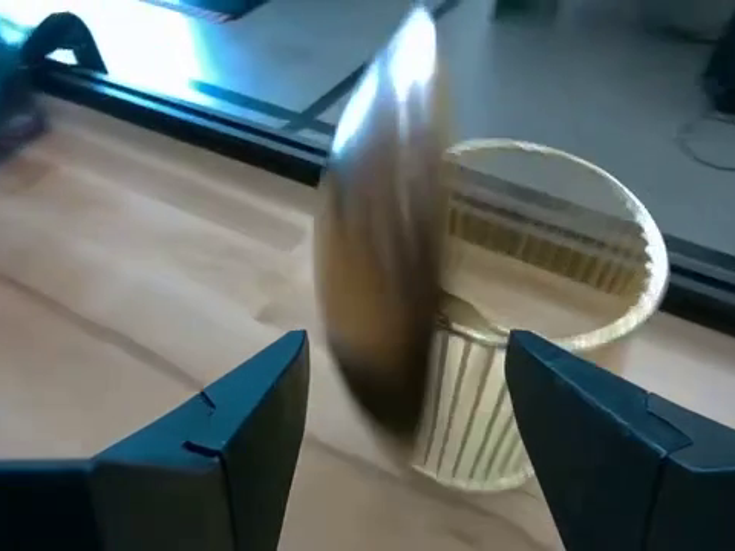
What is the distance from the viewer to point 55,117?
37.8cm

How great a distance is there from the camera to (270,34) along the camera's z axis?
8.056ft

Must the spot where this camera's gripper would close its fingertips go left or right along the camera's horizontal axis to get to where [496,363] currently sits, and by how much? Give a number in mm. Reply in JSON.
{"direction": "right", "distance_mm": 24}

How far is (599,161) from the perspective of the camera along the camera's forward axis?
1.781 m

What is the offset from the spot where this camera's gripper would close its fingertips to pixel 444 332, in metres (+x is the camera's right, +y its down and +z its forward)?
(0.009, -0.004, 0.021)

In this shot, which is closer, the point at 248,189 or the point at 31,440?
the point at 31,440

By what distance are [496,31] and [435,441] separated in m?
2.704

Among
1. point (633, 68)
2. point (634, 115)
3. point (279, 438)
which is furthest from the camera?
point (633, 68)

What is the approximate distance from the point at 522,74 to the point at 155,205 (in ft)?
7.306

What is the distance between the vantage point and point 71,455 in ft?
0.666

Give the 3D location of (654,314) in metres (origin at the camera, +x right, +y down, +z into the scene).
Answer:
(0.145, 0.020, 0.250)

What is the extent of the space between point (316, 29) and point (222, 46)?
46.3 cm

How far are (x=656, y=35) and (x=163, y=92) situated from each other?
2.810 m

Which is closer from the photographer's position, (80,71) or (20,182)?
(20,182)

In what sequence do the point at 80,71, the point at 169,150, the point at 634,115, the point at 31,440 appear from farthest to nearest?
the point at 634,115
the point at 80,71
the point at 169,150
the point at 31,440

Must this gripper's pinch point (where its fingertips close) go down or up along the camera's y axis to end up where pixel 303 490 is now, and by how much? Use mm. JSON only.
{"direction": "down", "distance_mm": 65}

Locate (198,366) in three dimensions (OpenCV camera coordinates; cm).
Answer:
(-7.8, 4.2, 23.1)

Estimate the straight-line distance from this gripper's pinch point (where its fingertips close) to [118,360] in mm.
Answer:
180

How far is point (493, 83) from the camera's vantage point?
84.58 inches

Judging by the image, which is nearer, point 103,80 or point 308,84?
point 103,80

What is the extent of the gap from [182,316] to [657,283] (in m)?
0.207

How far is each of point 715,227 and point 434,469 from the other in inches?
68.55

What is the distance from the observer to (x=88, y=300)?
258 mm

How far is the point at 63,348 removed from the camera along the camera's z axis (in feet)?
0.783

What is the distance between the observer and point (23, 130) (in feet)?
1.123

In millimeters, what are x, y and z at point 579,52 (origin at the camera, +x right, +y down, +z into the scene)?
(1001, -1051, 2338)

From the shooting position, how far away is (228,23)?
2547 mm
